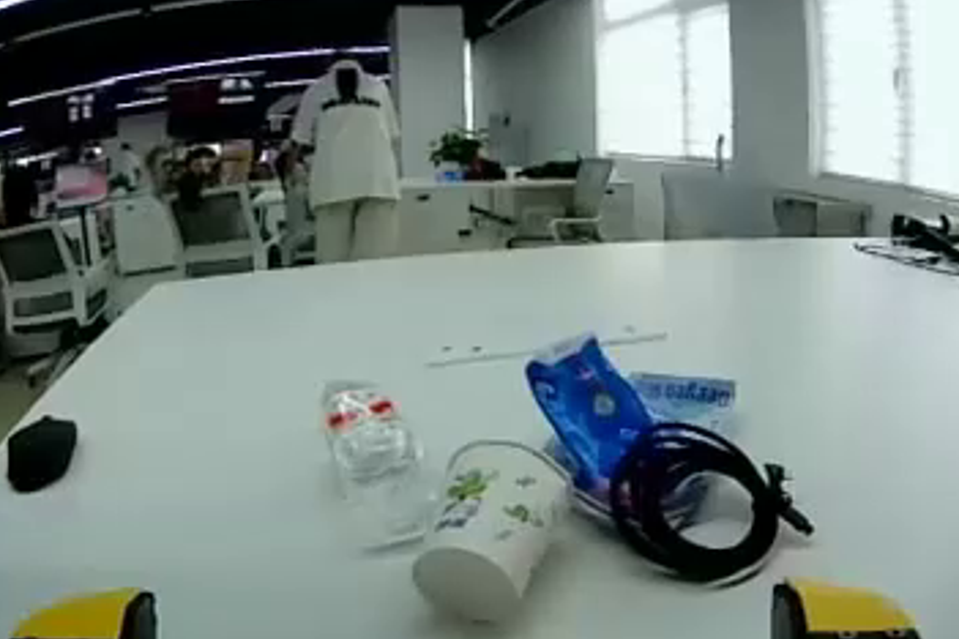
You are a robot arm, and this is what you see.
Input: Determine whether the white paper cup @ [490, 531] is narrower than 8cm.
a. No b. Yes
Output: b
Input: At what distance from the camera does the blue packet @ [596, 405] appear?
a. 60cm b. 39cm
Output: b
Input: Is the flat blue-and-white packet @ [689, 394] farther from the camera than the white paper cup @ [490, 531], or is it the other way around?
a. the white paper cup b. the flat blue-and-white packet
Output: b
Input: The black mouse @ [42, 451] is how far from the camera?
a. 37cm b. 63cm
Output: a
